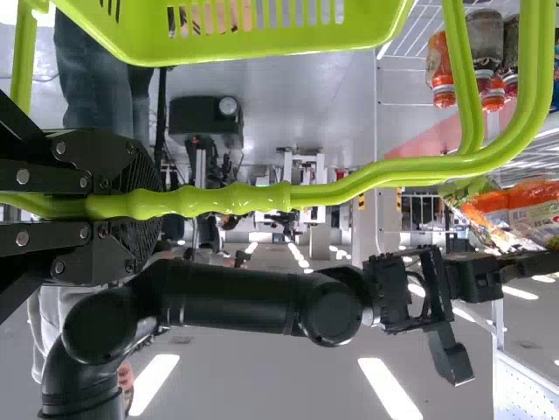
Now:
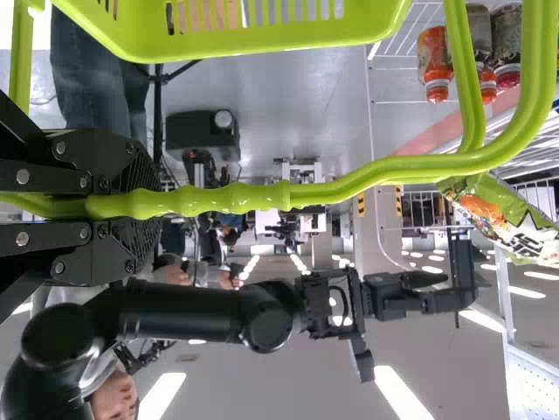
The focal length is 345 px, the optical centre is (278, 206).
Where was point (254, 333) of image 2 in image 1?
moved
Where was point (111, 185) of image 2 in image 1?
on the gripper
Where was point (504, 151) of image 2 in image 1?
moved
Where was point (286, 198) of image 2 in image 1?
moved
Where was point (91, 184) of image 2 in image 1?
on the gripper
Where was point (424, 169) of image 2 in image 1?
moved
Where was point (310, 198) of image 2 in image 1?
moved
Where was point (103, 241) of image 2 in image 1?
on the gripper
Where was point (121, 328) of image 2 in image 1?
moved
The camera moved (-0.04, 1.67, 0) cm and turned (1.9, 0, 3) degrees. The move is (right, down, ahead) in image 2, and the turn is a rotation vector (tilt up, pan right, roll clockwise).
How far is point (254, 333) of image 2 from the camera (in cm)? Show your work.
In image 1: it moved, so can't triangulate
Depth by eye ~ 46.4 cm
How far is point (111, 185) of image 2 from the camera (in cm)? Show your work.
In image 1: it moves with the camera, so can't triangulate
Depth by eye ~ 17.3 cm
